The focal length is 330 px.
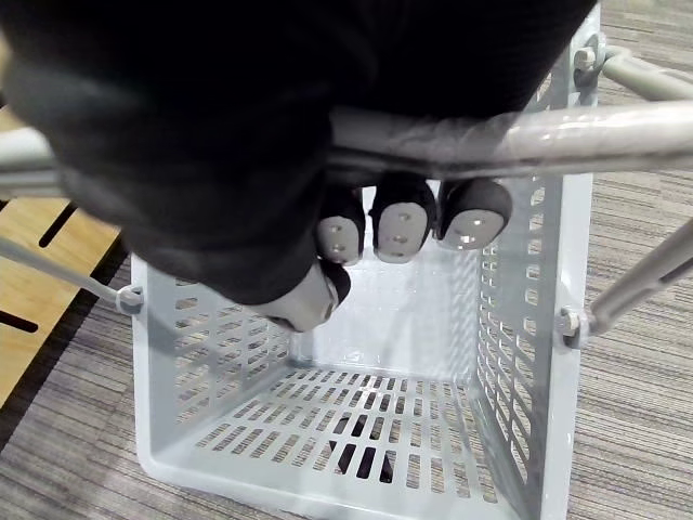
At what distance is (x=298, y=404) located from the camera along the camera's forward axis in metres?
0.309

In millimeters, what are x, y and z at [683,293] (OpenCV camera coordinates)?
(562, 32, 521)

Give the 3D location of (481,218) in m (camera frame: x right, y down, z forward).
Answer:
(0.036, -0.014, 0.083)

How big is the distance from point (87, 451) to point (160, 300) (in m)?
0.644

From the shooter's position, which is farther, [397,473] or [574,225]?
[397,473]

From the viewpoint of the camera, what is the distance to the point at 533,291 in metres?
0.190

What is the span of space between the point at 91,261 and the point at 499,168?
90.4cm

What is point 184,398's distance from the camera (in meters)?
0.249

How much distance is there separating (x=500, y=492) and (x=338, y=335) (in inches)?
9.07

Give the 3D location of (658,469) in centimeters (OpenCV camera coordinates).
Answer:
(46.6, 28.5, 46.0)

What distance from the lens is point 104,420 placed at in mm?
656

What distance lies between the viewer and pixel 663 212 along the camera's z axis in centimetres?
56.4

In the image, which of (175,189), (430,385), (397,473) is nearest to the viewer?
(175,189)

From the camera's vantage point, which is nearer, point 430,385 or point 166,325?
point 166,325

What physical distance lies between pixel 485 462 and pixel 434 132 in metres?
0.240

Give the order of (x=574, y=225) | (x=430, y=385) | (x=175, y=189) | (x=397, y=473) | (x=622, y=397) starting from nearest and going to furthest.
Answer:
(x=175, y=189) → (x=574, y=225) → (x=397, y=473) → (x=430, y=385) → (x=622, y=397)

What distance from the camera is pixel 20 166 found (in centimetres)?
7.6

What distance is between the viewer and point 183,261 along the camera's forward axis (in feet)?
0.216

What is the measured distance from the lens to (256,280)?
0.074 m

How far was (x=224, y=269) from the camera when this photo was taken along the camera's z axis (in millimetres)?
69

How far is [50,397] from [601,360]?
106.0 cm

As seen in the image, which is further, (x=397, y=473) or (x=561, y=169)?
(x=397, y=473)

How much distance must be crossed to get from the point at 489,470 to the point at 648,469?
0.456m
